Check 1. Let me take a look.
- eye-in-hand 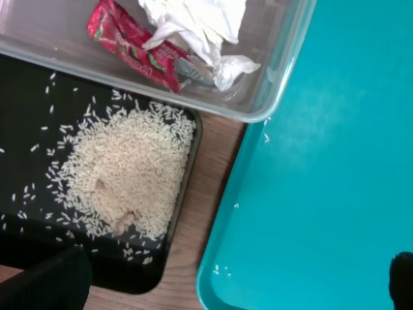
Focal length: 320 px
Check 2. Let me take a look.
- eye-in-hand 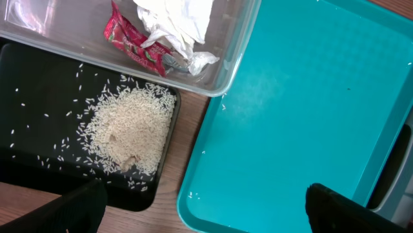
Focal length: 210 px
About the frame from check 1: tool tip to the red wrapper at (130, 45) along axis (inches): 7.1
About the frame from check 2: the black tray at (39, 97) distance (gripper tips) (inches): 12.7
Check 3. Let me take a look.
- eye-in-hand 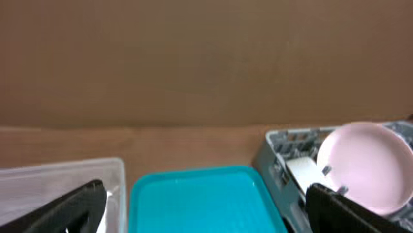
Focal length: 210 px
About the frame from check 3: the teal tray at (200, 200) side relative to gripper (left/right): left
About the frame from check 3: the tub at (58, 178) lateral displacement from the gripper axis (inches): left: 10.8
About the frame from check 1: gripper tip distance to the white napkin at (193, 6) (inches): 8.8
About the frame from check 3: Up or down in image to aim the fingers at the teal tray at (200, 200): down
